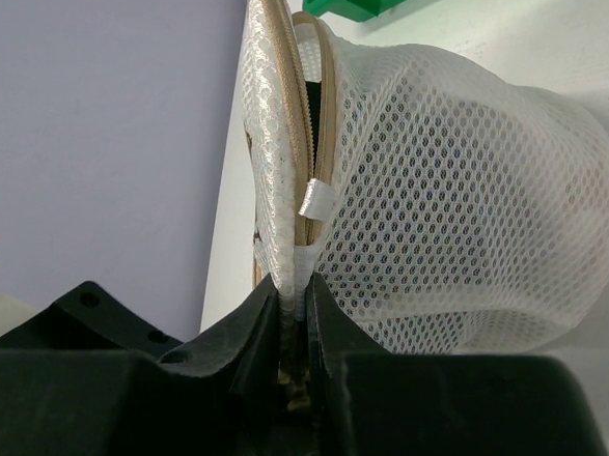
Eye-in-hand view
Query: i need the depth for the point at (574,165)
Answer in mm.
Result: roughly 171 millimetres
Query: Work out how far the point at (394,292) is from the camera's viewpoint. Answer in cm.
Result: roughly 14.7 centimetres
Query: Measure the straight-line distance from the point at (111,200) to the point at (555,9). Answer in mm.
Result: roughly 688 millimetres
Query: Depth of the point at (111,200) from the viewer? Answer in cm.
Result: roughly 71.7 centimetres
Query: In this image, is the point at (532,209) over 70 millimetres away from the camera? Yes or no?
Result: yes
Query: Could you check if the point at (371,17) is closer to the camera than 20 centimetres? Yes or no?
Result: no
